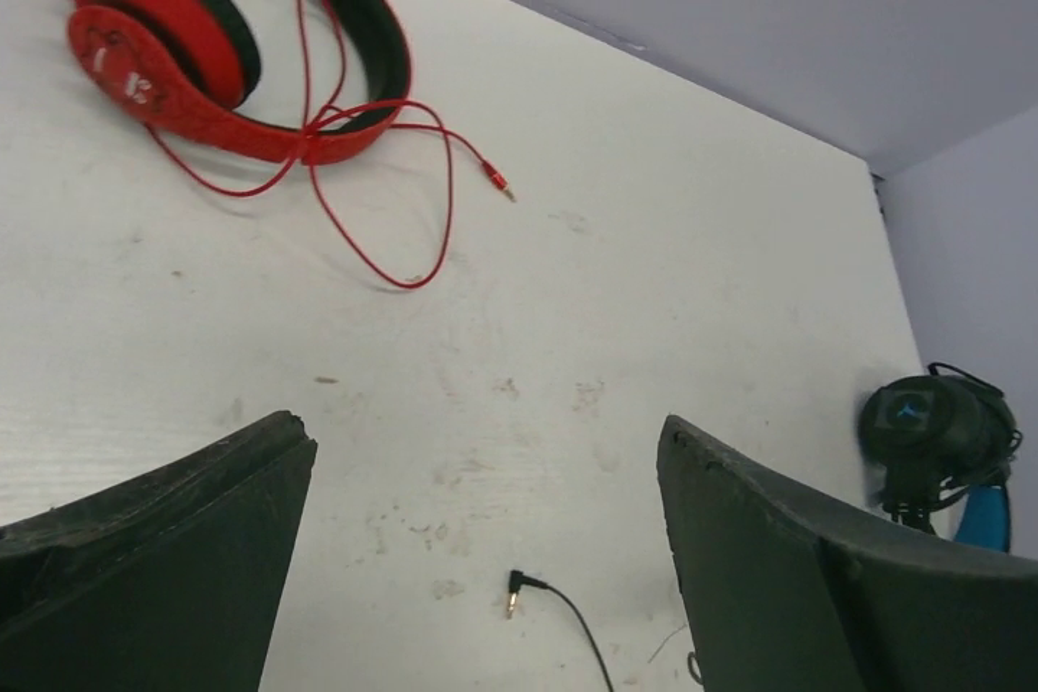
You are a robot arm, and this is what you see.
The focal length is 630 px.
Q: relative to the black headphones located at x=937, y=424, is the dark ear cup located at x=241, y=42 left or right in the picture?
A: left
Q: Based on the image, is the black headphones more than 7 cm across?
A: yes
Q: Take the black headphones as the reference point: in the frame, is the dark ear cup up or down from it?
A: up
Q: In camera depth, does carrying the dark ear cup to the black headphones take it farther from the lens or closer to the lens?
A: farther
